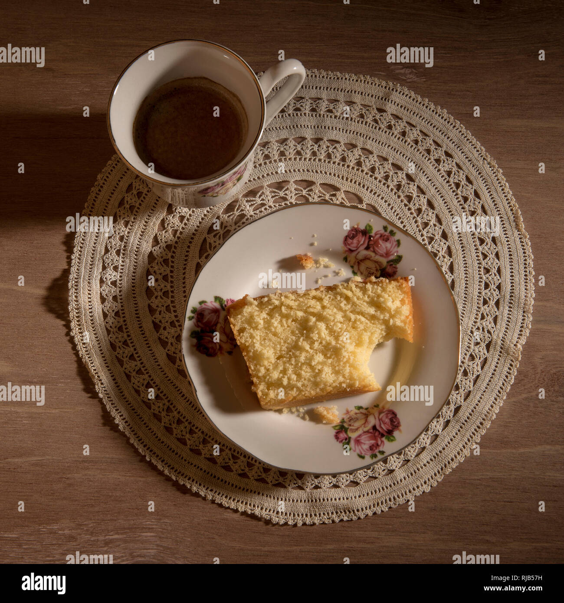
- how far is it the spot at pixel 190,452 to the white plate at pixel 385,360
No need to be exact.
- That's roughly 13 centimeters.
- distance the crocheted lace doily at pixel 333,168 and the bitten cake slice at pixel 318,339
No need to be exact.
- roughly 11 centimeters
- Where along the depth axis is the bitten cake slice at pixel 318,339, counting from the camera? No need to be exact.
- About 37 centimeters.
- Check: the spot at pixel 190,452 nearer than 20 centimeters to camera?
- No
